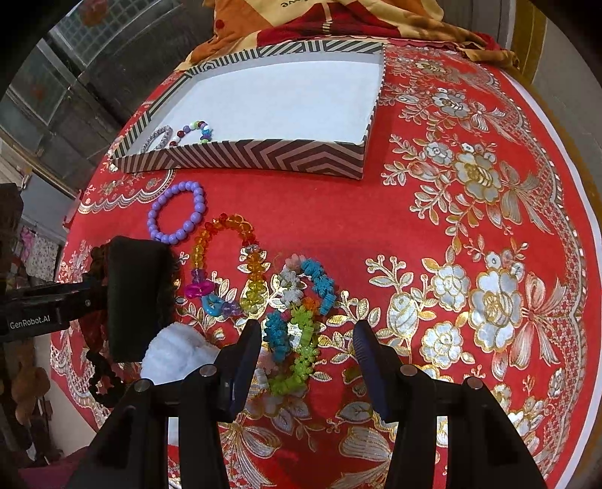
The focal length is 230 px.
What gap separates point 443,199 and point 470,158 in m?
0.061

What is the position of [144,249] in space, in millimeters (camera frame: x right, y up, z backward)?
(-118, 13, -142)

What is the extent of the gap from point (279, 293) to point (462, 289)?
11.7cm

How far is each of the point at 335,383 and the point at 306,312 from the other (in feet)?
0.151

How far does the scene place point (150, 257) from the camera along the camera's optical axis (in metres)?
0.142

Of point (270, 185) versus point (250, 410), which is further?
point (270, 185)

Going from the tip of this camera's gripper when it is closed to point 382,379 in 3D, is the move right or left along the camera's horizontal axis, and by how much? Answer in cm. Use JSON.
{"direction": "right", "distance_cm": 2.8}

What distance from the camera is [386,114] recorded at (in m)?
0.176

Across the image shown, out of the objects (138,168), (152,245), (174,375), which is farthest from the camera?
(138,168)

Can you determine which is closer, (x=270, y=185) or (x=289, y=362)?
(x=289, y=362)

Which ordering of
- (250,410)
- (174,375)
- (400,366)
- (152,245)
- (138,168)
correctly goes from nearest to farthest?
(400,366), (174,375), (250,410), (152,245), (138,168)

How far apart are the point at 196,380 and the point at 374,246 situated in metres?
0.122

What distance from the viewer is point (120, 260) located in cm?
12.7

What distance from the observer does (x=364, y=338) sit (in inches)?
3.96

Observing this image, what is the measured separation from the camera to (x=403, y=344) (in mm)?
120

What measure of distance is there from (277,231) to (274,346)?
0.251 ft

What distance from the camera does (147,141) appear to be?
0.787 ft

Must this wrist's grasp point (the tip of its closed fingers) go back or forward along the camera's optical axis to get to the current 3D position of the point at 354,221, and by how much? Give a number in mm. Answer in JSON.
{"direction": "forward", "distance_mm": 20}

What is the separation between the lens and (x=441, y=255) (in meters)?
0.130

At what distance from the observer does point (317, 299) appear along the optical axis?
137 millimetres

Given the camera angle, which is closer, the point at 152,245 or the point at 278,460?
the point at 278,460

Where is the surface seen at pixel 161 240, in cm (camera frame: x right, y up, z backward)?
(-12.1, 2.3, -17.1)

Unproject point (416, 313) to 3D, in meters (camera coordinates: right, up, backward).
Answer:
(0.067, -0.027, -0.124)

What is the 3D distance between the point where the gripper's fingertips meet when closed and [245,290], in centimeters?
5.0

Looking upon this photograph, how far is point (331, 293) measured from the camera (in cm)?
13.0

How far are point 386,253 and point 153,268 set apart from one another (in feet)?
0.523

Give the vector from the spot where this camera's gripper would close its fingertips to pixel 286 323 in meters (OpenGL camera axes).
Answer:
(-0.011, 0.002, -0.008)
